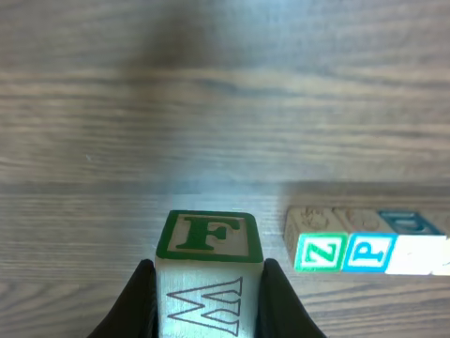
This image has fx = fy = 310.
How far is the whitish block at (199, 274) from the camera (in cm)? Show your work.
Actual span ≈ 2.8 cm
Opposite edges: (157, 274), (260, 274)
Span in pixels = 260 - 157 = 103 px
Distance = focal length * actual span / span in pixels = 310 * 2.8 / 103 = 8.4 cm
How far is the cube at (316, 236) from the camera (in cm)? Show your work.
Actual span ≈ 4.2 cm
Opposite edges: (316, 207), (316, 271)
Span in pixels = 271 - 207 = 64 px
Distance = focal length * actual span / span in pixels = 310 * 4.2 / 64 = 20.3 cm
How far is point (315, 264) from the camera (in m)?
0.193
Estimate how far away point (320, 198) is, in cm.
21.0
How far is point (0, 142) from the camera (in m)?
0.196
